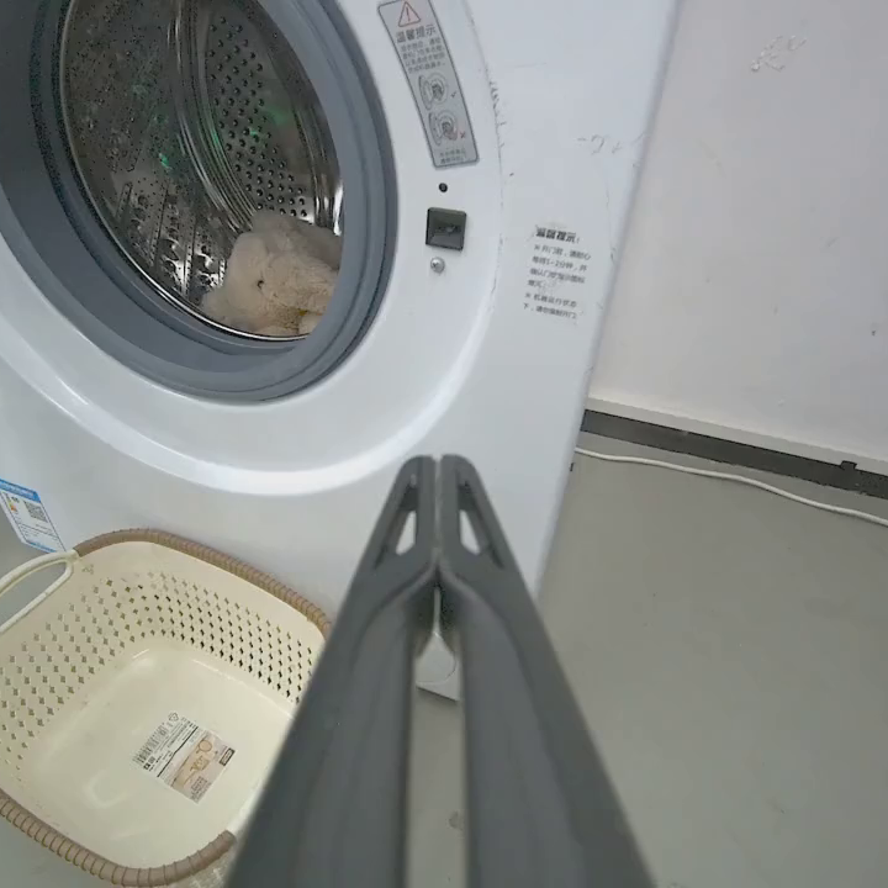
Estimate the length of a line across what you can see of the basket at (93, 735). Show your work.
True span ≈ 26.4 cm
Opposite edges: (47, 847), (177, 538)
Span in the image = √((177 − 47)² + (847 − 538)²) = 335 px
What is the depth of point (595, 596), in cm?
73.5
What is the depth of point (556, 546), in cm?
79.9
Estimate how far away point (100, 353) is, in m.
0.509
